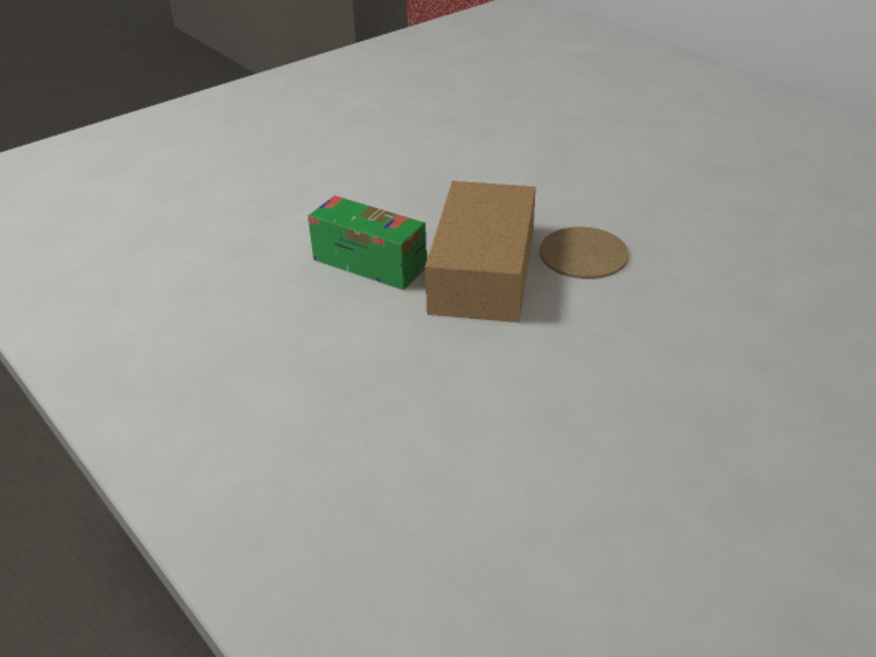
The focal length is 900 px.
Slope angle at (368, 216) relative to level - 0°
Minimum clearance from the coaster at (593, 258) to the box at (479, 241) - 0.4 in
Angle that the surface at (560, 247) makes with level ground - 0°
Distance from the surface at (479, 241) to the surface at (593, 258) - 5.3 in
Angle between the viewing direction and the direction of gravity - 51°
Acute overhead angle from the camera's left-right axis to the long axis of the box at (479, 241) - 80°
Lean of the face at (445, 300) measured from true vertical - 0°
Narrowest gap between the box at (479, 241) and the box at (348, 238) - 0.5 in
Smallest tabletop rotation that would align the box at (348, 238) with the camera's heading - 59°
